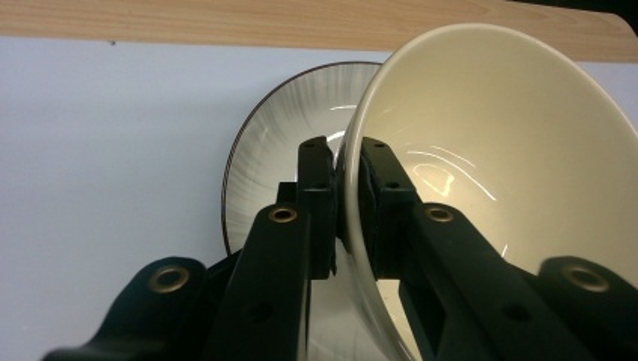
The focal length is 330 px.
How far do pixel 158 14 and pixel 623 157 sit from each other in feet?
0.849

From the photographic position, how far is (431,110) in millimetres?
132

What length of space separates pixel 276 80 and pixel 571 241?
0.176 metres

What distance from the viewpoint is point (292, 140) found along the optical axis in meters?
0.188

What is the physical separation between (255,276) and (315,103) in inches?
5.93

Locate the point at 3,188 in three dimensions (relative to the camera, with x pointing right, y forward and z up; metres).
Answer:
(-0.144, 0.148, -0.004)

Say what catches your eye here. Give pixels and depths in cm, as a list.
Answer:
- bowl (510, 151): 13.2 cm
- plate (279, 151): 18.2 cm

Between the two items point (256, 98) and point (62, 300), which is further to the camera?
point (256, 98)

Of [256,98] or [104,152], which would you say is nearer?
[104,152]

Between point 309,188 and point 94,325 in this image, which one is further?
point 94,325

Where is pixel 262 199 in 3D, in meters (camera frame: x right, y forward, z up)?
(-0.029, 0.170, -0.010)

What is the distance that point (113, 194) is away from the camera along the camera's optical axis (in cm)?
16.0

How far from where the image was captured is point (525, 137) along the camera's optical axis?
0.126 m

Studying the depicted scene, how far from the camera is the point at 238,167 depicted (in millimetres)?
156

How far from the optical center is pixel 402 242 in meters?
0.076

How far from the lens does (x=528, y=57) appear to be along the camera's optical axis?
106 mm

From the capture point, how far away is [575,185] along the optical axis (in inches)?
4.57

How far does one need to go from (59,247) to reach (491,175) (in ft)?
0.637
